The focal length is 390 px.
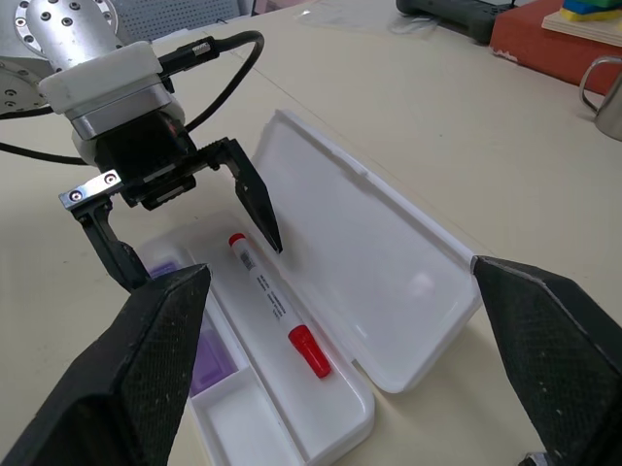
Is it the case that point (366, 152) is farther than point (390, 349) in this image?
Yes

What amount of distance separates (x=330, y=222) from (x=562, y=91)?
1.285 ft

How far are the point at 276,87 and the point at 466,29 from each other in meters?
0.324

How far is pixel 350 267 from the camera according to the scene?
23.5 cm

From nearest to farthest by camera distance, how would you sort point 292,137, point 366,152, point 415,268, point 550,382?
point 550,382, point 415,268, point 292,137, point 366,152

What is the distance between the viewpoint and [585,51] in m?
0.432

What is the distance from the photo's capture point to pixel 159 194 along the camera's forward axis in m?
0.228

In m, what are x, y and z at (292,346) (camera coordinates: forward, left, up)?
(0.241, 0.009, -0.071)

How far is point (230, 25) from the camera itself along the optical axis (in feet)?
2.301

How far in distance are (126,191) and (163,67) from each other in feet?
0.224

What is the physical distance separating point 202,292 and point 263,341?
15.8 cm

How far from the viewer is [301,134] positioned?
0.891 feet

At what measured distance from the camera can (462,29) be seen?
592 millimetres

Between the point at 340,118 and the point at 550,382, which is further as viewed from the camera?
the point at 340,118

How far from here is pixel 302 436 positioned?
0.667 feet

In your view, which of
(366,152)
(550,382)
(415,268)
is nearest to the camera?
(550,382)

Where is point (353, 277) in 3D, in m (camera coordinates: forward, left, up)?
(0.233, -0.029, -0.027)

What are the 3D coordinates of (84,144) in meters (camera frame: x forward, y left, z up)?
(0.192, 0.112, 0.045)

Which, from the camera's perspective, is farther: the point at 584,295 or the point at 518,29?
the point at 518,29

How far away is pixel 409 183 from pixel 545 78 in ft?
0.949

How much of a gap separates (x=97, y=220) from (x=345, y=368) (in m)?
0.160

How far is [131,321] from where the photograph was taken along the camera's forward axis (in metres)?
0.067

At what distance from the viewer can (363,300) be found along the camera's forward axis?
227 millimetres
